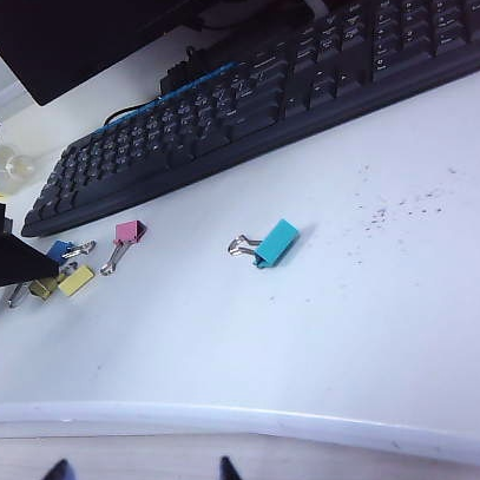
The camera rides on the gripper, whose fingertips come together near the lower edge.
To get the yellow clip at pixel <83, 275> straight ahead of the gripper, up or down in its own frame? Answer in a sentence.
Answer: To aim directly at the yellow clip at pixel <83, 275>, the end effector must shift, in its own frame, down.
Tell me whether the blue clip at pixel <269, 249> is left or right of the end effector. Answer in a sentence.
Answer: To bring the tool in line with the blue clip at pixel <269, 249>, nudge it right.
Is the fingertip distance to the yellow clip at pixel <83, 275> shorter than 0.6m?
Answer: yes
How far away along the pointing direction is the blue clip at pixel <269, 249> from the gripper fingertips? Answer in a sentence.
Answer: Moving straight along its axis, the tool tip reaches the level of the blue clip at pixel <269, 249> after 0.182m.
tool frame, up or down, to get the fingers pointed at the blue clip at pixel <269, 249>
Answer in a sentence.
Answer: In gripper coordinates, pointing straight at the blue clip at pixel <269, 249> requires the gripper to move down.
